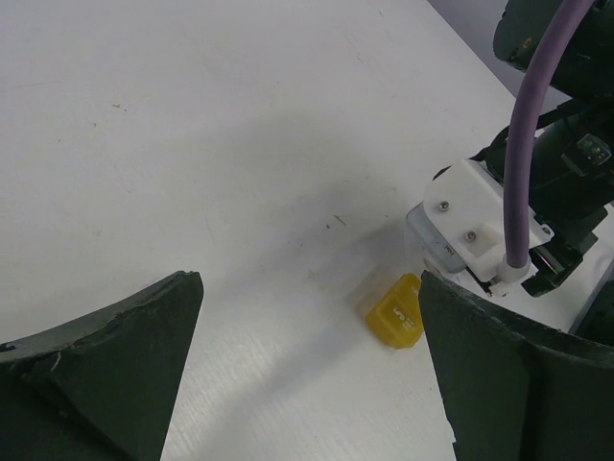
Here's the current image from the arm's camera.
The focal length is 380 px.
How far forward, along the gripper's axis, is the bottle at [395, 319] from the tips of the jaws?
5.7 cm.

